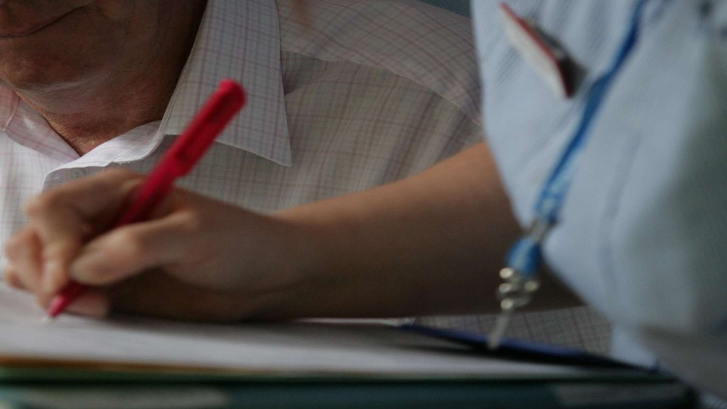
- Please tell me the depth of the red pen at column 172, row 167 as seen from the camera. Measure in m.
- About 0.533m from the camera.
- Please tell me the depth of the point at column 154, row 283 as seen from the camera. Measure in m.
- About 0.591m from the camera.
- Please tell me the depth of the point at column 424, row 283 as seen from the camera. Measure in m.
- About 0.623m from the camera.
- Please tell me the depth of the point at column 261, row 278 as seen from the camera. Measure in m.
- About 0.573m from the camera.
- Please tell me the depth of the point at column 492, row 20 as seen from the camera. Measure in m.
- About 0.549m from the camera.
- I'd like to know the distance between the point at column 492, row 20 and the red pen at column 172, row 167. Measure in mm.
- approx 162mm
